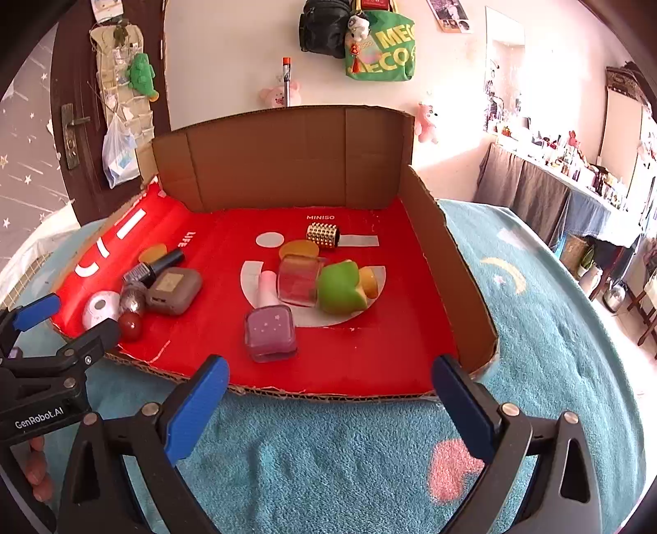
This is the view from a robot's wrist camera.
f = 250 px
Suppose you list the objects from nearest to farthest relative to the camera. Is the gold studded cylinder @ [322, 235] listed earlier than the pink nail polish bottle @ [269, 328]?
no
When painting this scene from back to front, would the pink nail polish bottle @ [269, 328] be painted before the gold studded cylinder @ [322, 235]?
no
